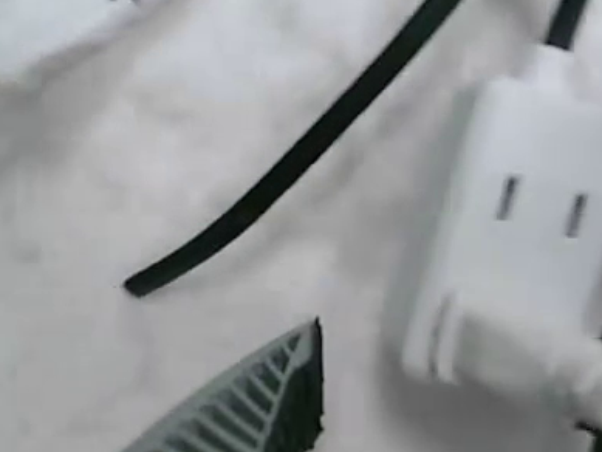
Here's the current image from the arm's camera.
[request] the depth at pixel (x=486, y=78) (centimetres)? Reply in plain English.
[reply] About 11.6 cm from the camera.
[request] How far into the scene is pixel (x=273, y=361), counting from the camera (centimetres)? Reply in plain English.
[reply] Maybe 11.7 cm.
[request] Estimate the distance from the camera to pixel (x=75, y=102). (in centimetres) Reply in plain English.
[reply] Somewhere near 13.1 cm.
[request] Can you tell how far pixel (x=311, y=33) is from the camera (centimetres)? Reply in plain English.
[reply] About 12.0 cm from the camera.
[request] In this picture, how far from the camera is pixel (x=449, y=92) (centimetres)? Reply in plain English.
[reply] It's about 11.8 cm away.
[request] Between pixel (x=486, y=78) and pixel (x=273, y=361), what's the distance (centimetres)? Reply in plain English.
[reply] The distance is about 5.9 cm.
